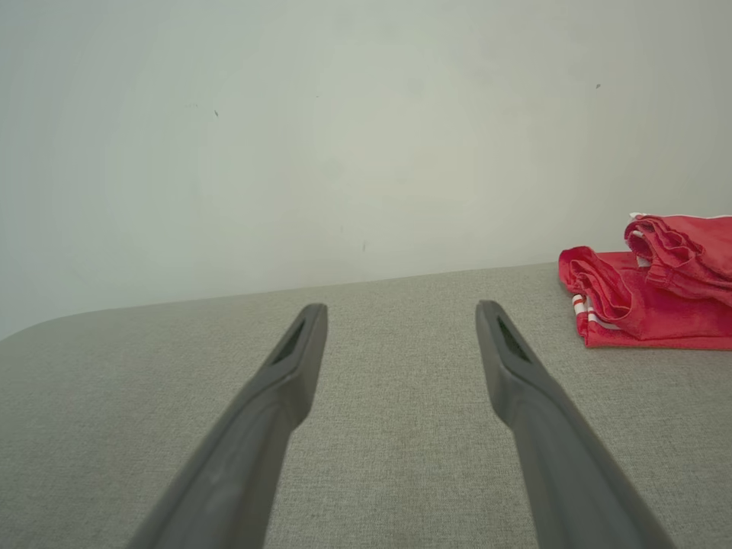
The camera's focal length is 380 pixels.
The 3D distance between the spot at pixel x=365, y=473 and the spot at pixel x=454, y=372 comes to 10.7 cm.
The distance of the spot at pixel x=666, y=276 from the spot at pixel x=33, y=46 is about 92.2 cm.
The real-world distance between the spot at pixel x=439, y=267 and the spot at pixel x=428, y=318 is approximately 28.8 cm.
